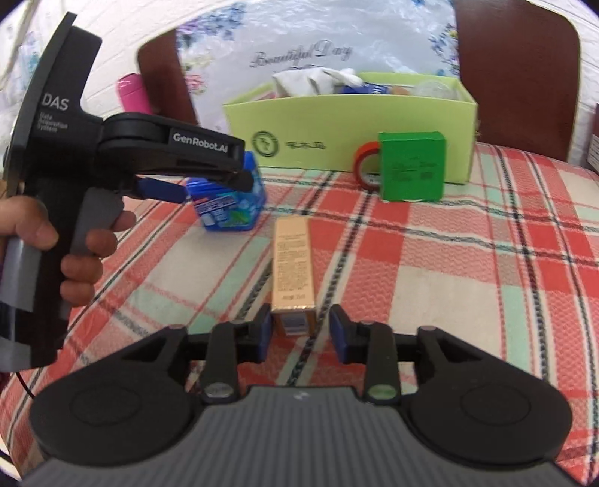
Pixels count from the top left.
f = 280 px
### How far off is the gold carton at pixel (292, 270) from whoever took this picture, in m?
0.144 m

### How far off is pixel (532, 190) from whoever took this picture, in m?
0.224 m

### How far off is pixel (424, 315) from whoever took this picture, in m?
0.158 m

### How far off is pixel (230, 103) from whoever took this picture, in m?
0.303 m

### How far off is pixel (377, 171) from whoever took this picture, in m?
0.256 m

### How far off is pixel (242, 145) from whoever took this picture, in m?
0.156 m

